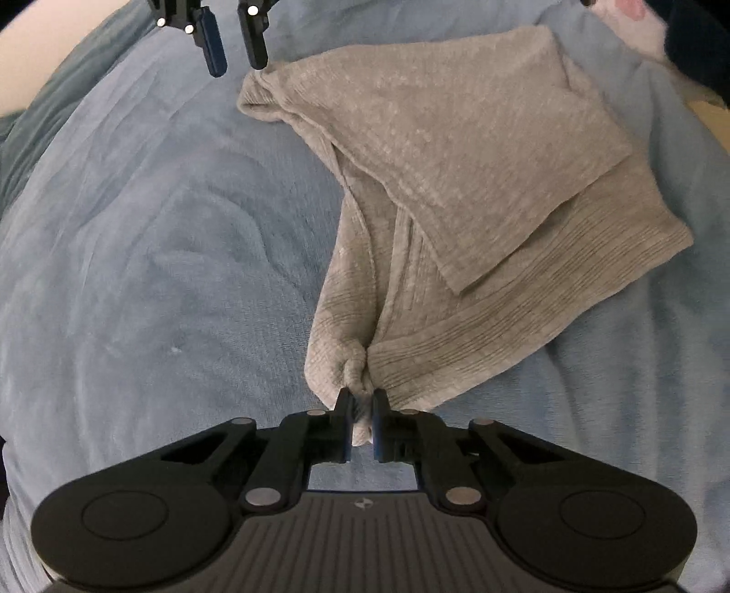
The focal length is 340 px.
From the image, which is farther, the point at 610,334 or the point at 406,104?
the point at 406,104

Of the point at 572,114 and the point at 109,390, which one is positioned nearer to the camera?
the point at 572,114

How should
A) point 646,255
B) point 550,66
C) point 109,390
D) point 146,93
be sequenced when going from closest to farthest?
point 646,255, point 550,66, point 109,390, point 146,93

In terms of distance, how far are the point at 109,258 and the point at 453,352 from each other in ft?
0.888

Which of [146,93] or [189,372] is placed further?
[146,93]

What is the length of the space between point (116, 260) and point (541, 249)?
0.297 m

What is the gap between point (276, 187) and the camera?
19.9 cm

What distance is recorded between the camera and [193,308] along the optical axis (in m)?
0.196

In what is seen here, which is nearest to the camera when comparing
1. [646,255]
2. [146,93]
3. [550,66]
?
[646,255]

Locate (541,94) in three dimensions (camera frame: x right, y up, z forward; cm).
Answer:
(11.0, 13.7, 15.6)

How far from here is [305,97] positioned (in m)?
0.190

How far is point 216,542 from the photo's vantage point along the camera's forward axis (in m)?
0.043

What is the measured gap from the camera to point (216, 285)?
195 mm

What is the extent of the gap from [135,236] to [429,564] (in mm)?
277

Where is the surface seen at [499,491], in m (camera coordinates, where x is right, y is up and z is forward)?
(0.031, -0.041, 0.066)

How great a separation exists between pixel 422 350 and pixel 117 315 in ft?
0.736

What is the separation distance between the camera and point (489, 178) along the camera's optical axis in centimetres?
16.1

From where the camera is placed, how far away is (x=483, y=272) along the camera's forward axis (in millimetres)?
155

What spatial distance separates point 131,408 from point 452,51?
33.9cm

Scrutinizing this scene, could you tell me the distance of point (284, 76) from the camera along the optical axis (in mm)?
192

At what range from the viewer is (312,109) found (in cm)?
18.7

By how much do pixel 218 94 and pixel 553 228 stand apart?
270mm

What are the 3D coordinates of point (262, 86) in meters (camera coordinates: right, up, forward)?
(-0.074, 0.166, 0.198)
